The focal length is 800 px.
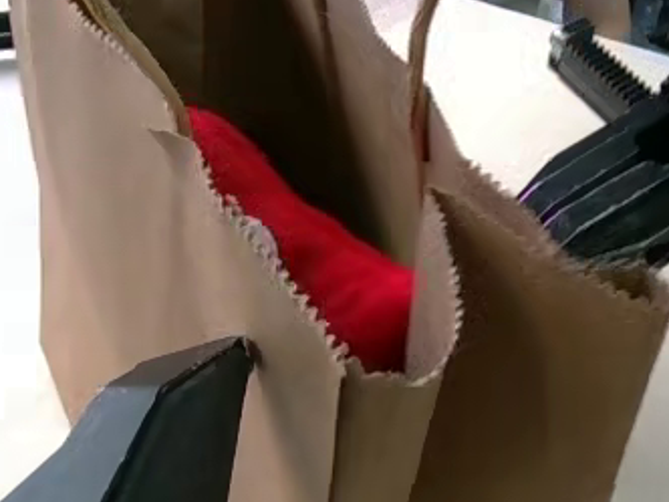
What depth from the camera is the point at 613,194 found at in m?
0.16

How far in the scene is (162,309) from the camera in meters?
0.14

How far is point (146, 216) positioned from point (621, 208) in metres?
0.09

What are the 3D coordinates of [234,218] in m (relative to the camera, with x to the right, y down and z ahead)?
(-0.012, -0.004, 0.104)

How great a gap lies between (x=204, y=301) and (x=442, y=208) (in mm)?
37

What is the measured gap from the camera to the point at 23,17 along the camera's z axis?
0.586 ft

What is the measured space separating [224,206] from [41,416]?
187 millimetres

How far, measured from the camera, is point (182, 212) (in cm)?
11.9

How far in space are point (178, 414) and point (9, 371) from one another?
22.1 centimetres

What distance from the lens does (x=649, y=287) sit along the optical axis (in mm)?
99

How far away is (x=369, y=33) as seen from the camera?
15.7 centimetres

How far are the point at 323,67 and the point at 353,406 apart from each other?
0.11m

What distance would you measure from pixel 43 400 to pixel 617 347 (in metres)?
0.22

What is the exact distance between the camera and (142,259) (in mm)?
142

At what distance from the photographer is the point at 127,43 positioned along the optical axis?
0.13 meters

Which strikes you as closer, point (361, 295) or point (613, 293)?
point (613, 293)

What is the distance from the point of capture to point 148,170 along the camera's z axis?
129 mm

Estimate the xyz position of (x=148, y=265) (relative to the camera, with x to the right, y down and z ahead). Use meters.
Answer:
(-0.030, 0.003, 0.139)

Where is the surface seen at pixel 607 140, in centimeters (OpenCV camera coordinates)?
(5.9, -2.4, 16.8)
